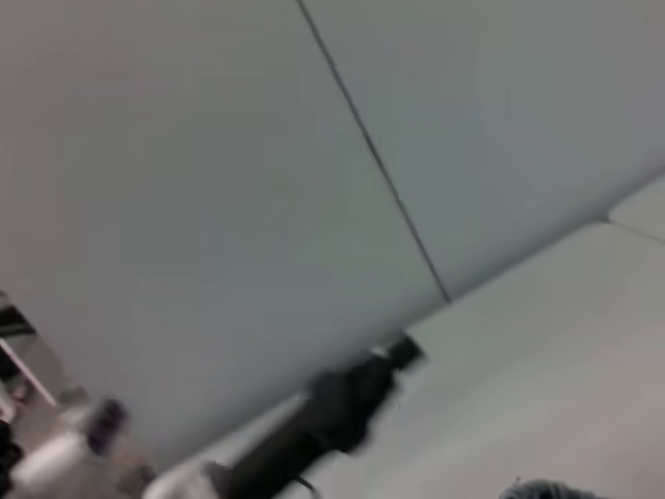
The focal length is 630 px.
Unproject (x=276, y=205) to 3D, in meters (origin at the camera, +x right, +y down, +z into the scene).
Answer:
(-0.066, -0.049, 0.664)

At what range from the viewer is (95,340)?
0.672m

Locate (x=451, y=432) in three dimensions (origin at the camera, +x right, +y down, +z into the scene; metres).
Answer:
(0.096, 0.155, 0.541)

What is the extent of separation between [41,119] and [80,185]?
6.9 centimetres

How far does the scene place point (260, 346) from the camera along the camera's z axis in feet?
2.357

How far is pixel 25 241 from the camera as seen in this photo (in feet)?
2.037

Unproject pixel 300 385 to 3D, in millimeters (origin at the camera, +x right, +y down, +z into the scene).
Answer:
(-45, 158, 742)

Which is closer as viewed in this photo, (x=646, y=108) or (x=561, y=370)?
(x=561, y=370)

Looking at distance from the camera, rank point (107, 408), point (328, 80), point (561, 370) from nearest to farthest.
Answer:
point (107, 408) < point (561, 370) < point (328, 80)

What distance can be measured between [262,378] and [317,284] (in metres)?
0.132

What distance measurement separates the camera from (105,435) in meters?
0.403

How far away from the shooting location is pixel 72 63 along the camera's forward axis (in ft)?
1.888

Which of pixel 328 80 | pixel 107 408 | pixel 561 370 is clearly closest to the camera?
pixel 107 408

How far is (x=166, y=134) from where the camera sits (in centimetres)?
61.4

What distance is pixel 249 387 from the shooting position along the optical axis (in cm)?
73.4

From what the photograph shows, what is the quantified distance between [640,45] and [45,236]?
0.654 metres

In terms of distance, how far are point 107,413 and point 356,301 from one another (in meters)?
0.359

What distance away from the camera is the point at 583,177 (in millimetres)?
732

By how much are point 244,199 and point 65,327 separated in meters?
0.230

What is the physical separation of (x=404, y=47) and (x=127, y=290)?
1.243 feet

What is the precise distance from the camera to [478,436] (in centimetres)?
52.2

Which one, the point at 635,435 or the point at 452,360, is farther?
the point at 452,360
